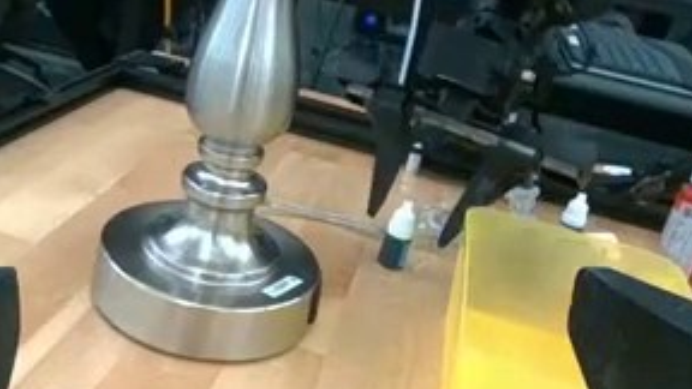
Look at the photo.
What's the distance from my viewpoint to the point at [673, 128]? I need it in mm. Looks like 1059 mm.
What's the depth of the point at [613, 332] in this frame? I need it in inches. Maybe 4.1 in.
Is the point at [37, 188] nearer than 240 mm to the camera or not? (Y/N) N
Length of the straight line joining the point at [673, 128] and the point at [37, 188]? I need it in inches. The distance is about 32.4 in.
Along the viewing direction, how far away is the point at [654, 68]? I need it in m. It's 1.189 m away.
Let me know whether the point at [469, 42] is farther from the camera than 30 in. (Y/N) N
